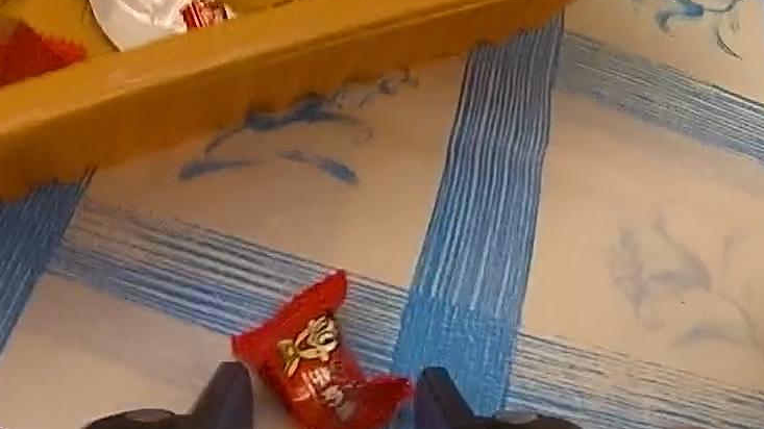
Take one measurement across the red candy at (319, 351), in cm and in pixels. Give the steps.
Physical span ≈ 3.5 cm
Endpoints: (283, 306), (379, 427)
Apparent span = √((379 - 283)² + (427 - 306)²) = 154 px
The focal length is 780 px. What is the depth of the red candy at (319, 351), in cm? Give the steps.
Distance = focal length · physical span / apparent span = 780 · 3.5 / 154 = 17.7 cm
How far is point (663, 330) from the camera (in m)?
0.20
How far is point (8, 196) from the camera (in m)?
0.18
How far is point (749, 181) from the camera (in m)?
0.23
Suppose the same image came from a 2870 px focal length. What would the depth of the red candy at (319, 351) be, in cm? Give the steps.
Distance = focal length · physical span / apparent span = 2870 · 3.5 / 154 = 65.2 cm
